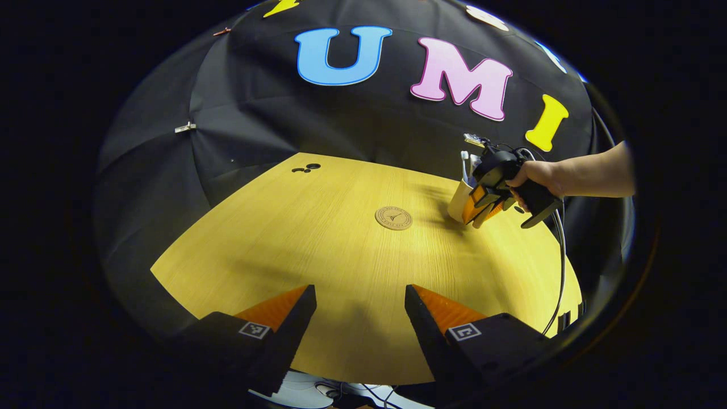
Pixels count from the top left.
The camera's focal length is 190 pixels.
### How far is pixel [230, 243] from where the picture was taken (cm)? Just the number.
29.0

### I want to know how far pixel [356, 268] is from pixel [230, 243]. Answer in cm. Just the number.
26.1

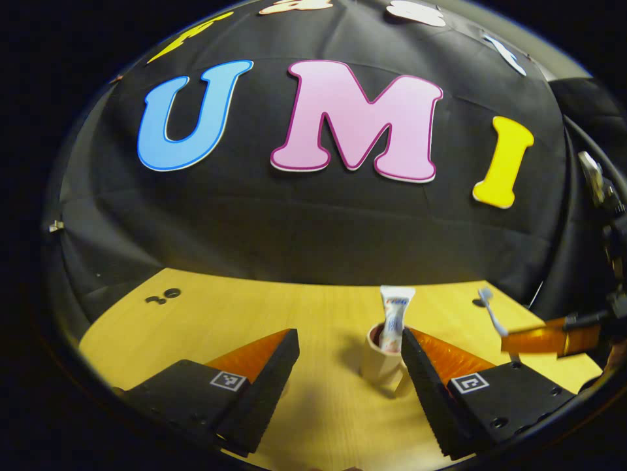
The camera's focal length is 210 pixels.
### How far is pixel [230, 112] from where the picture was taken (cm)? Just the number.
36.9

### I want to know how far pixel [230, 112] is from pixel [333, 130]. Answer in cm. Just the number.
24.2

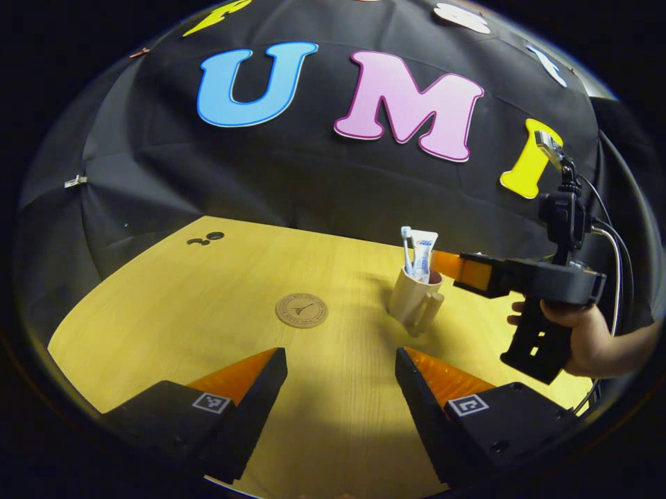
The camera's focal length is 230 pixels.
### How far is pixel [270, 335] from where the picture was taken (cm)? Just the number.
31.1

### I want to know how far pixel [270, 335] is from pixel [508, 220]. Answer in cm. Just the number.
75.8

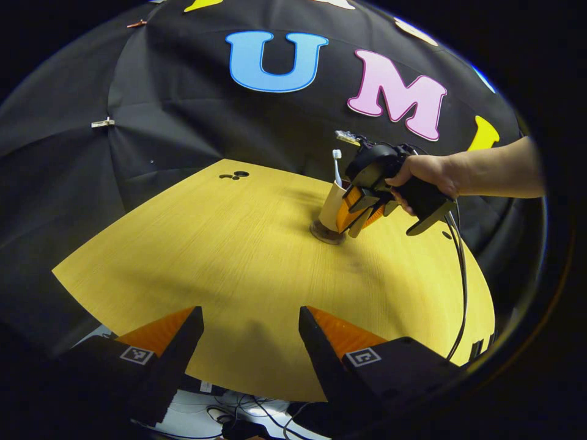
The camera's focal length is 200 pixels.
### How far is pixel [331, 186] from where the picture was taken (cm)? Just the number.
75.2

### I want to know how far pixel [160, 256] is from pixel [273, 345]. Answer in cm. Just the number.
24.6

